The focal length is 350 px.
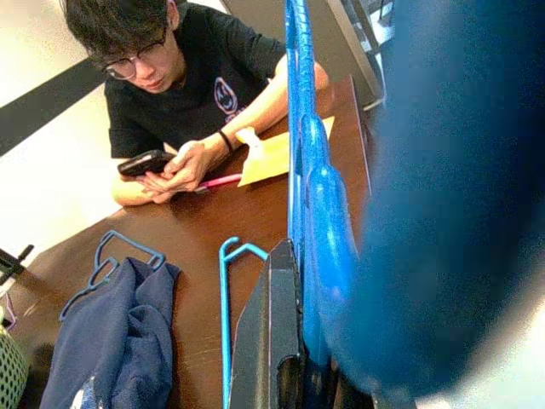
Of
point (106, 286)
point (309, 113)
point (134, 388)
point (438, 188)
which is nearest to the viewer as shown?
point (438, 188)

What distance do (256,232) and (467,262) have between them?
362 mm

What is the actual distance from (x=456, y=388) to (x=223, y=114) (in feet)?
2.652

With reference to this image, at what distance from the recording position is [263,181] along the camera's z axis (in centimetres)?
50.6

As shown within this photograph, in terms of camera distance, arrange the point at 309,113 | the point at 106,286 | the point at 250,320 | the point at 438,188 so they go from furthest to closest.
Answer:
the point at 106,286
the point at 309,113
the point at 250,320
the point at 438,188

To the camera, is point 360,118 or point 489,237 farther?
point 360,118

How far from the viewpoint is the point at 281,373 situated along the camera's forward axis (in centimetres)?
6.1

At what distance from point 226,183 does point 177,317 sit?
25.8 cm

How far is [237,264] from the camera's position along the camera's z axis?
38.7 centimetres

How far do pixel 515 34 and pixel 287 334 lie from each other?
0.059m

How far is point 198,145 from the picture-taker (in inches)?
23.64

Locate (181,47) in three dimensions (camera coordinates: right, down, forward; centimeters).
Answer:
(-19.9, -31.4, 73.5)

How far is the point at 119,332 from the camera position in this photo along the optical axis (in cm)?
34.3

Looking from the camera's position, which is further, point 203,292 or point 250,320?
point 203,292

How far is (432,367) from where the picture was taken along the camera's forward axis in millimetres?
66

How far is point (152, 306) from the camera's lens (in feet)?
1.294

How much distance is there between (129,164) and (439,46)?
552 mm

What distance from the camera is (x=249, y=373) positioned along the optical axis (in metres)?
0.061

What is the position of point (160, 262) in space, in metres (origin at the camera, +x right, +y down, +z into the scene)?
(-0.171, 0.100, 0.512)

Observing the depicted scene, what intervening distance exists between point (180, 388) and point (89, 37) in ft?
1.938

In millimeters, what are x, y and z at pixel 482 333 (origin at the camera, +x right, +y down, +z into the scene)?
(50, 33, 82)

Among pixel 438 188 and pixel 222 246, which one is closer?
pixel 438 188

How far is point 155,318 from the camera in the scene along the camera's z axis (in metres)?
0.375
